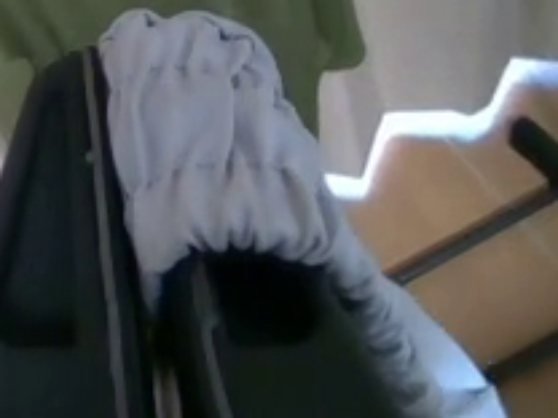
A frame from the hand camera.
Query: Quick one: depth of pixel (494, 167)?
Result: 1.32 m
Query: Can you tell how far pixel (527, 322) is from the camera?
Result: 1.21 m
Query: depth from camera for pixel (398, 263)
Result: 1.27 m
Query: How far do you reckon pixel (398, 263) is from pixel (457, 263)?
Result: 0.07 m
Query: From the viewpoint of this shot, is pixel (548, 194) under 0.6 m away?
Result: no
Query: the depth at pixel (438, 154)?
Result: 1.34 m
